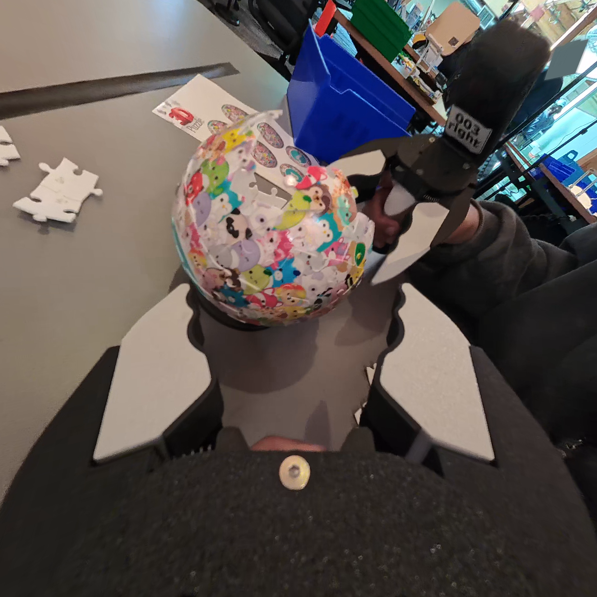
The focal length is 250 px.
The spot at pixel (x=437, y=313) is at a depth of 99 mm.
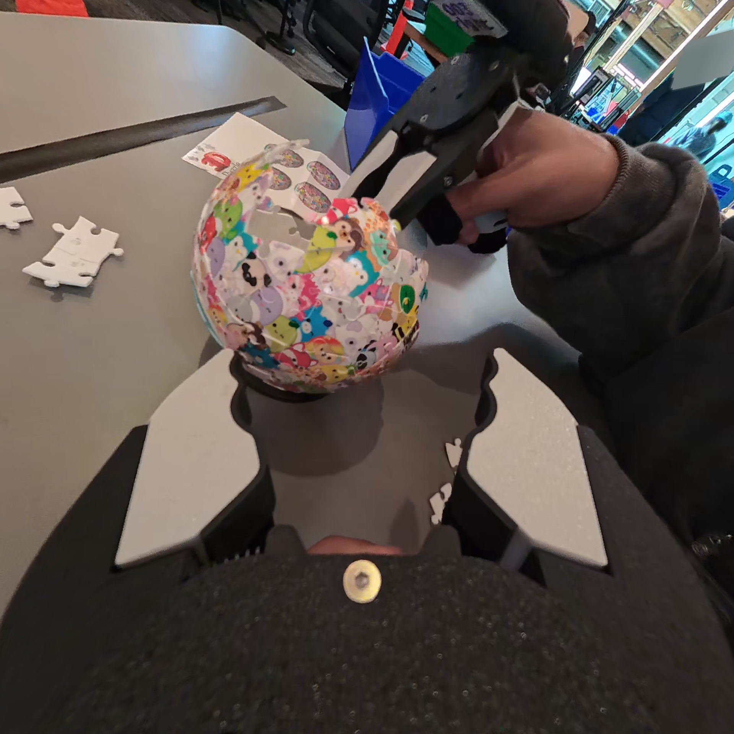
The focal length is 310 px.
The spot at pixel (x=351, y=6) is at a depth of 1580 mm.
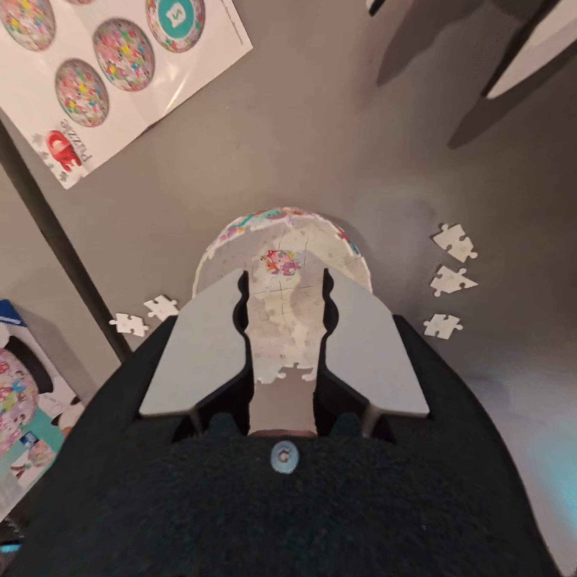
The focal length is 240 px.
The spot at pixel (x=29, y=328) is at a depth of 290 mm.
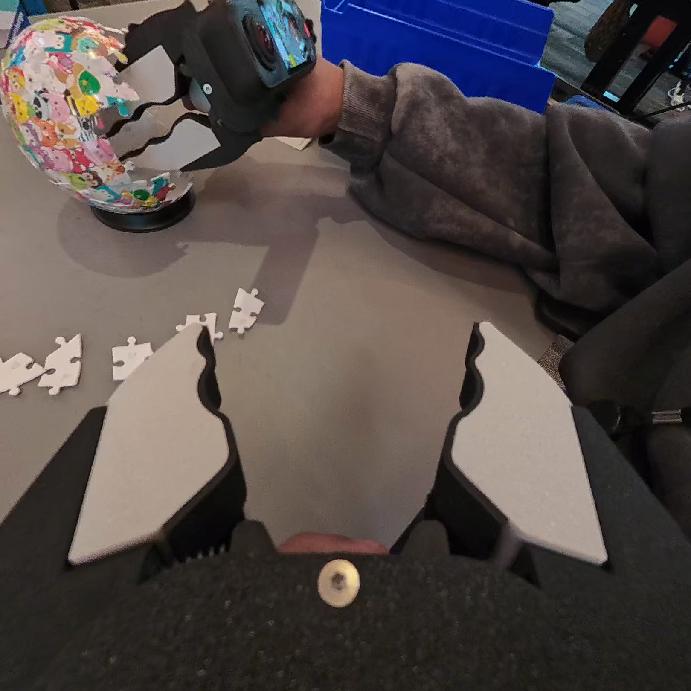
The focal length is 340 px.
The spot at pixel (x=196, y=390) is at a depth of 89 mm.
